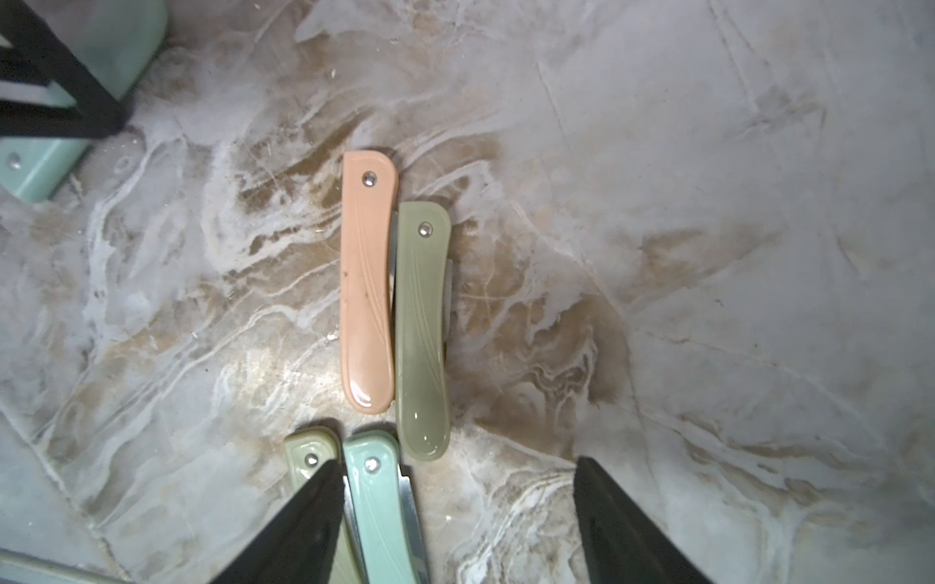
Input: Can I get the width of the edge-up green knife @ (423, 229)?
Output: 2.1 cm.
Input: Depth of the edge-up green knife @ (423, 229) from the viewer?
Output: 13.2 cm.
